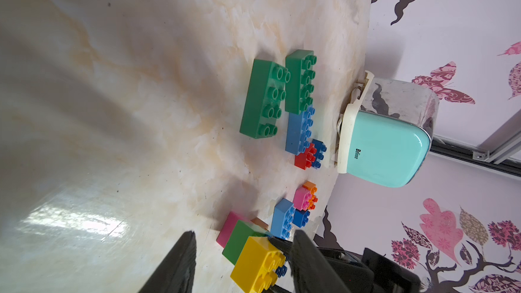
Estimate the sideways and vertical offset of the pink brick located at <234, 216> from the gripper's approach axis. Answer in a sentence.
Shift 7 millimetres left and 78 millimetres down.
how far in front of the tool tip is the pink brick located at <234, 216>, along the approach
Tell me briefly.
About 84 millimetres along the axis.
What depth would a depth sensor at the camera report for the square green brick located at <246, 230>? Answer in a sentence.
The depth is 180 millimetres.
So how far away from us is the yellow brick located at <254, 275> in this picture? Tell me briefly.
Somewhere near 147 millimetres.
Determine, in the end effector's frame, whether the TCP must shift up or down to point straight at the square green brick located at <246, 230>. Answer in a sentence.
It's down in the gripper's frame.
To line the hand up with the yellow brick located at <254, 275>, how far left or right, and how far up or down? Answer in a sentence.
Jog 10 millimetres right and 68 millimetres down.
